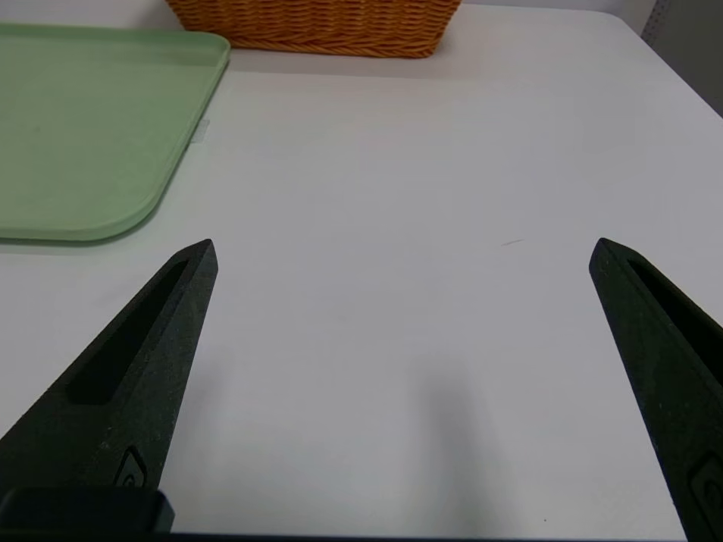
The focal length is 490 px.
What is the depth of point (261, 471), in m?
0.178
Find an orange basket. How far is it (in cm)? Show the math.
Location: (336, 27)
Edge pixels: (186, 28), (444, 28)
Apparent size = 444 - 186 = 258 px
Physical size ~ 22.5 cm
Distance from the camera = focal length * physical size / apparent size = 490 * 22.5 / 258 = 42.7 cm
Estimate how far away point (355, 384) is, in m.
0.205
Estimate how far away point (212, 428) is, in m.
0.189
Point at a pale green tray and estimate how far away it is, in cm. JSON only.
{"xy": [33, 118], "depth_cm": 33.6}
